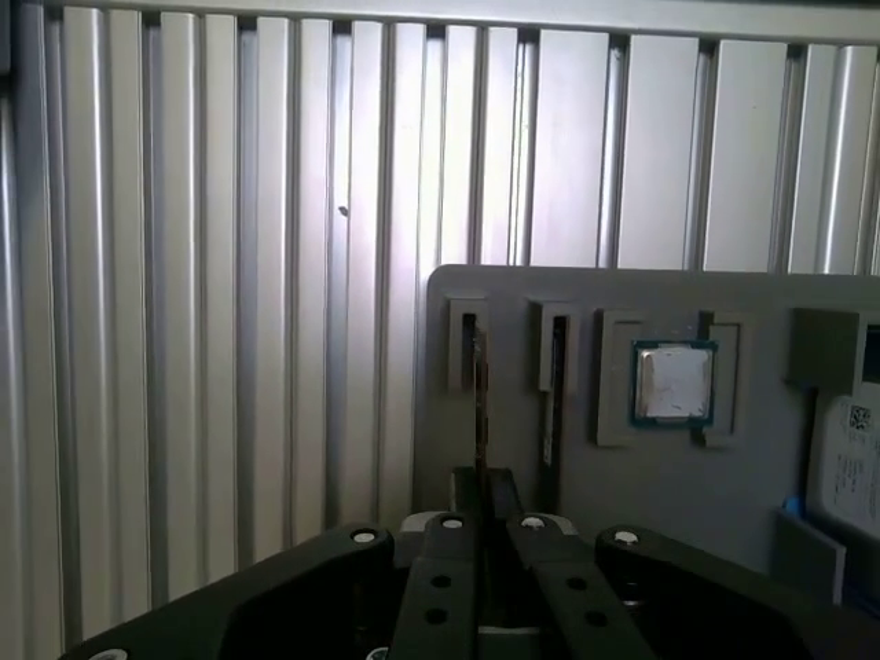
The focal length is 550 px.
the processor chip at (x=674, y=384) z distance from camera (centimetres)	22.5
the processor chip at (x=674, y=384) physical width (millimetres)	35
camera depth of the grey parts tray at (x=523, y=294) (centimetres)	23.0
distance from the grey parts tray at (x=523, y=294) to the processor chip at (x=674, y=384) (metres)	0.073
